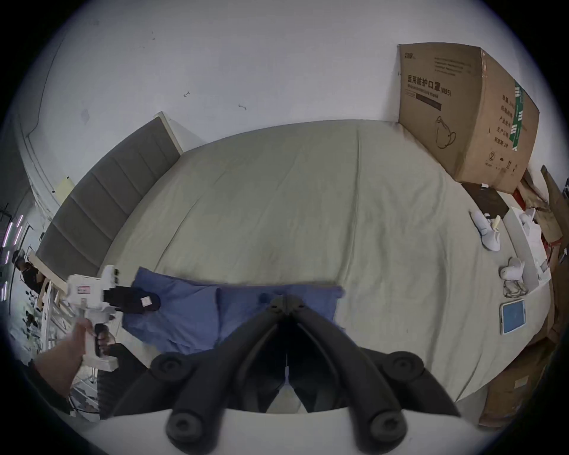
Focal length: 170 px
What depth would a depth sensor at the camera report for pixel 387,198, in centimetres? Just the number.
37.4
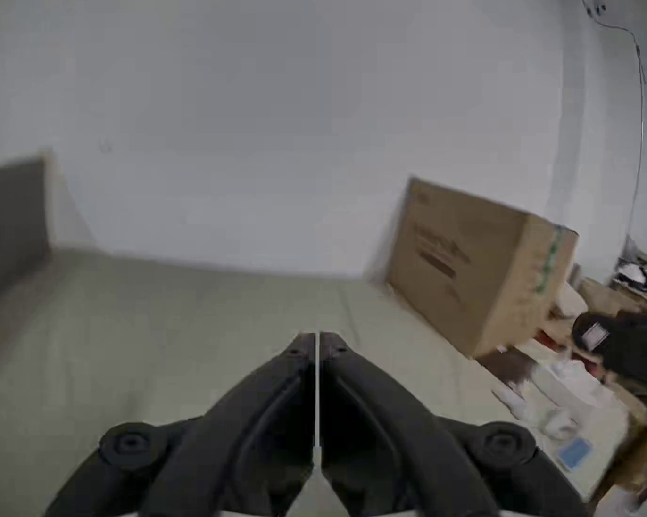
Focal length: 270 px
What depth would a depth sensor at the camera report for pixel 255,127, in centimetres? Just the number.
85.0
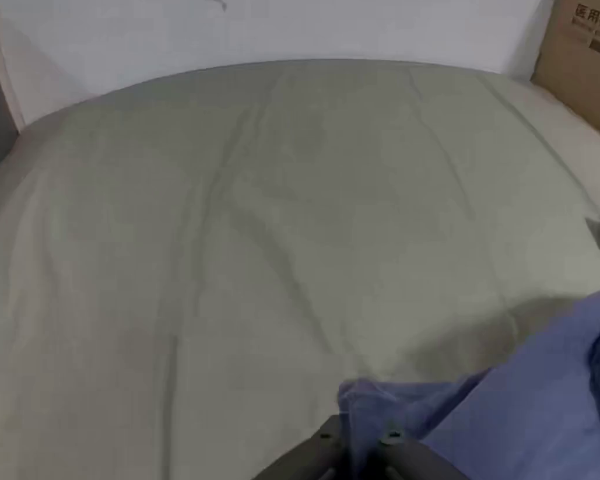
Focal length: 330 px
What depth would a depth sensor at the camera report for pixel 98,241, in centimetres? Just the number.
31.7
